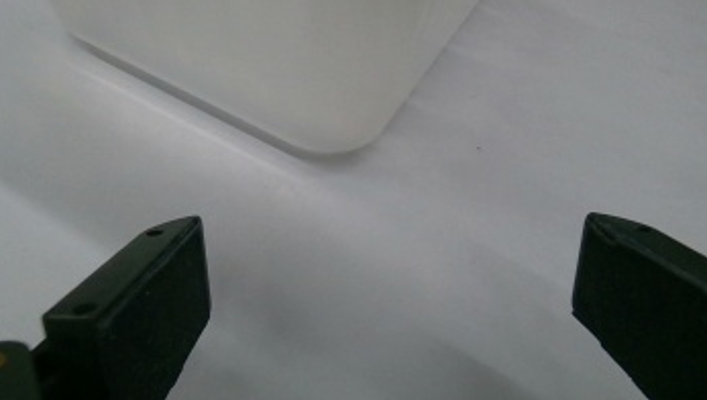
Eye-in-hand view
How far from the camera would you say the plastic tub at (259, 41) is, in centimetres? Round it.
12 centimetres

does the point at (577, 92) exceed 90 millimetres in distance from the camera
yes

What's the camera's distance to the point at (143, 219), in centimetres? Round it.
13 centimetres

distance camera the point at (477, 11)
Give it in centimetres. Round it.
24 centimetres

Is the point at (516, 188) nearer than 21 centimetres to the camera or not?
yes

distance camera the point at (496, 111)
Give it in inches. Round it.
7 inches

